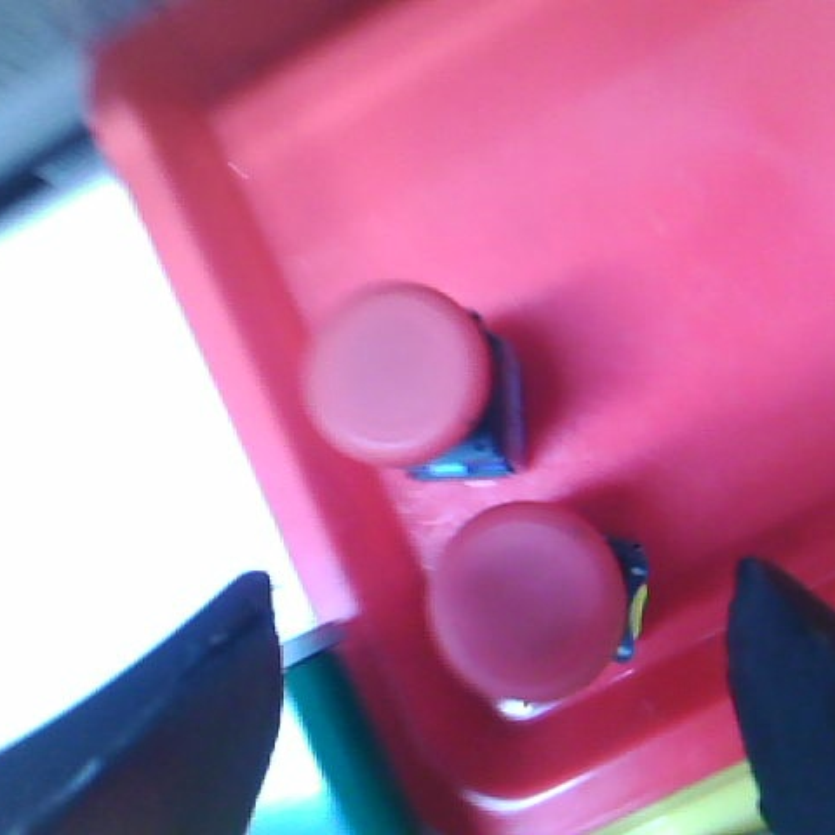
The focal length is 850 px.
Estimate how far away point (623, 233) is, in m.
0.25
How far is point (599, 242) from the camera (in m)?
0.25
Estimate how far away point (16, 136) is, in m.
0.26
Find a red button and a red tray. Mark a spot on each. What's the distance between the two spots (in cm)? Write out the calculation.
Red button: at (527, 595), depth ≈ 16.2 cm
Red tray: at (755, 233), depth ≈ 23.8 cm
Offset across the image ≈ 10.6 cm
Depth offset = 23.8 − 16.2 = 7.6 cm
Total distance = √(offset across the image² + depth offset²) = √(10.6² + 7.6²) = 13.0 cm
